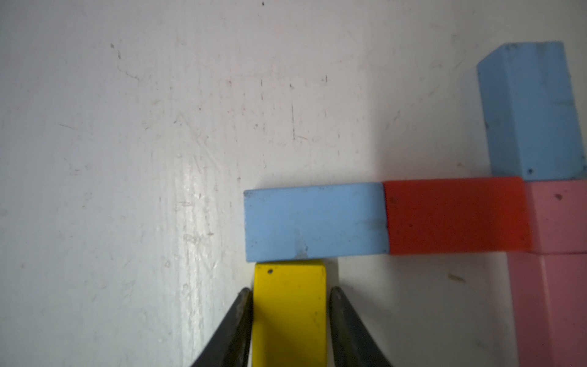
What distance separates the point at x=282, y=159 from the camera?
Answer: The range from the camera to the point at x=282, y=159 is 105 millimeters.
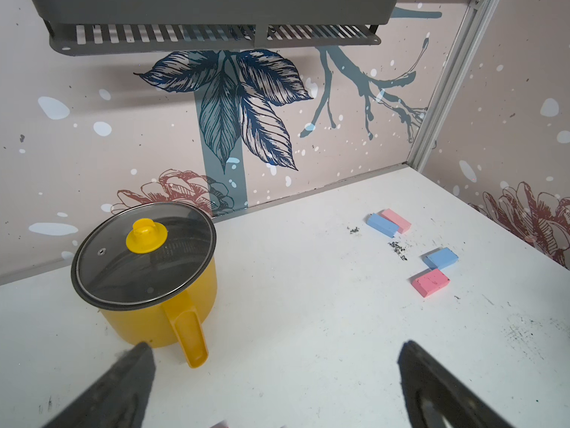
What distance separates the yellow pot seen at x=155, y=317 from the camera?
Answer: The range from the camera to the yellow pot seen at x=155, y=317 is 288 millimeters.
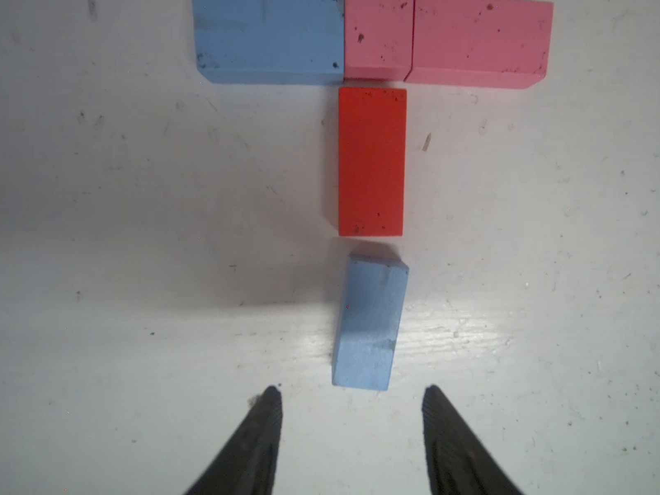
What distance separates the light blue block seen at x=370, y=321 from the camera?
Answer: The range from the camera to the light blue block seen at x=370, y=321 is 133 millimeters.
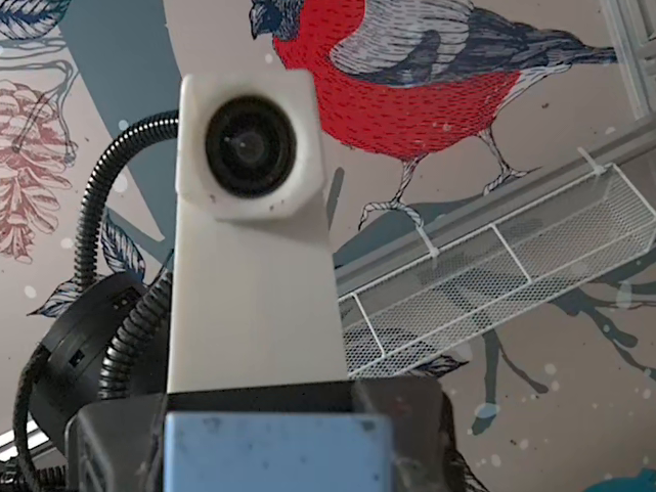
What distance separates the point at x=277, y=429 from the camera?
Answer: The range from the camera to the point at x=277, y=429 is 84 millimeters.
